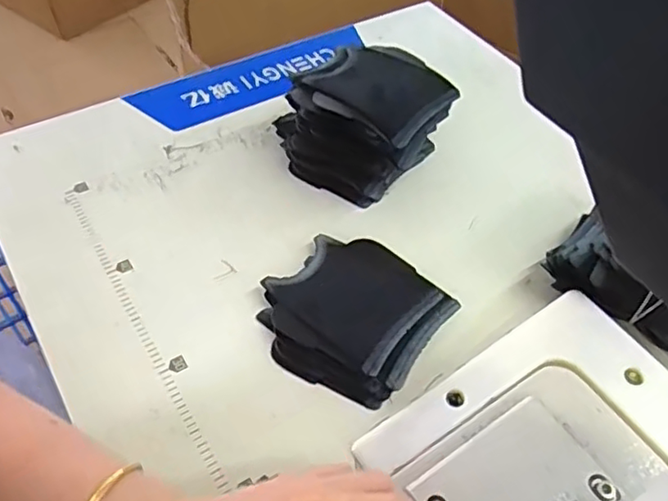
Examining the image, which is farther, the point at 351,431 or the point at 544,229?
the point at 544,229

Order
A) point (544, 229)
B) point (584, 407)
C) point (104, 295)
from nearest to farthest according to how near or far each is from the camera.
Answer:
point (584, 407) < point (104, 295) < point (544, 229)

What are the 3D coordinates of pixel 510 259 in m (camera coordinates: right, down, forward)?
(0.143, 0.007, 0.490)

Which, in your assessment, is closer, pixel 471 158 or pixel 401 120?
pixel 401 120

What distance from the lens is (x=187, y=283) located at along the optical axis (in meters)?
0.46

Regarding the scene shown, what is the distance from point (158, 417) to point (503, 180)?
14.08 inches

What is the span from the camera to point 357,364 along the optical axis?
1.339 ft

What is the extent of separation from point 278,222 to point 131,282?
125 millimetres

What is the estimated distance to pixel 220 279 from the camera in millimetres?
465

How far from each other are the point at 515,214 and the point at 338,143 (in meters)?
0.17

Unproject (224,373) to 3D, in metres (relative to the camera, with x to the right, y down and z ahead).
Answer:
(-0.075, 0.085, 0.417)

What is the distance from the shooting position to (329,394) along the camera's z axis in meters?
0.41

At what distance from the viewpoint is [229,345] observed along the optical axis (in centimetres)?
43.0

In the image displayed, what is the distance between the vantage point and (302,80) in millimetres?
508

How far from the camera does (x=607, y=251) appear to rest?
42.2 centimetres

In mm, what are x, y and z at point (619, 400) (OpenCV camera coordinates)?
(185, 97, 393)

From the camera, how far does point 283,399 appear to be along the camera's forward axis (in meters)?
0.41

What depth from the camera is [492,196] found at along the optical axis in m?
0.54

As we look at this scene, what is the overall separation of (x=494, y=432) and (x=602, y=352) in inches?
3.89

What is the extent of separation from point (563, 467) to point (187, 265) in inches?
11.69

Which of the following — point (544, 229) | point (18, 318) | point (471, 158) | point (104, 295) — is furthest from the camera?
point (18, 318)

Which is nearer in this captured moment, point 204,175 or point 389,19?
point 204,175

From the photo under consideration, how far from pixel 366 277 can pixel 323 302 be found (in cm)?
4.0
